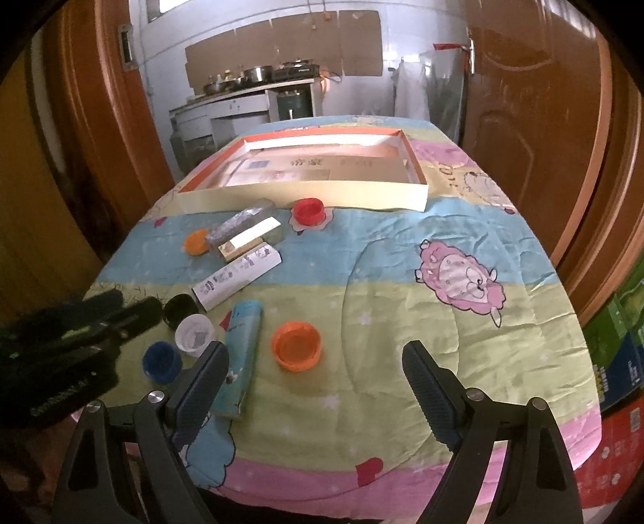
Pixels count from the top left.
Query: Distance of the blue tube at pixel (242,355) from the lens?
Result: approximately 14.1 cm
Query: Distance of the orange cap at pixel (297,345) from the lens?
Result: approximately 14.8 cm
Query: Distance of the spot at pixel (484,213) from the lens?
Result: approximately 23.5 cm
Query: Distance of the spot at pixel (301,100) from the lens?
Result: approximately 148.1 cm
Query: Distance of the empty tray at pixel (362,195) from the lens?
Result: approximately 23.8 cm
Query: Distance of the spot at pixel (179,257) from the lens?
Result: approximately 22.9 cm
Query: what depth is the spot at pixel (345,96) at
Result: approximately 168.0 cm
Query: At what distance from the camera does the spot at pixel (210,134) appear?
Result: approximately 162.8 cm
